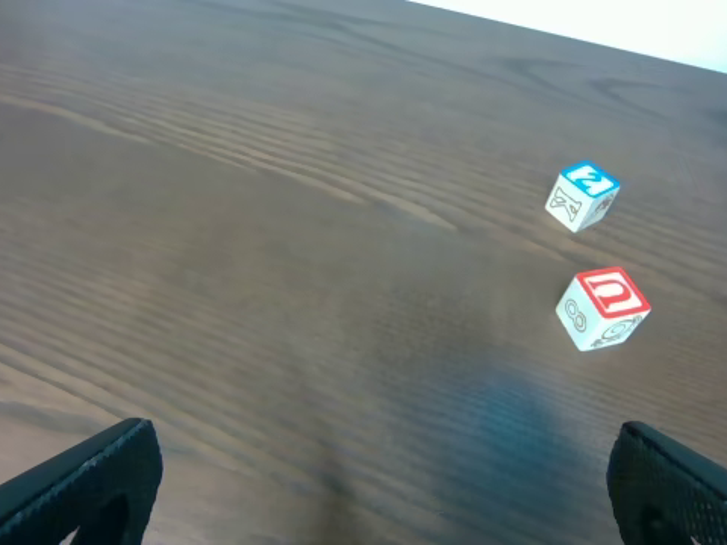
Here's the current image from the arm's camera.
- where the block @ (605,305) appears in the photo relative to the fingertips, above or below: Above.
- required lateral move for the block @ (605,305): Right.
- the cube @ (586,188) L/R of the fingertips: Right.
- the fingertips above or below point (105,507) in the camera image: Above.
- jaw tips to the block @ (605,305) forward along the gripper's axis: 0.143 metres.
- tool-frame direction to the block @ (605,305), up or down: Down.
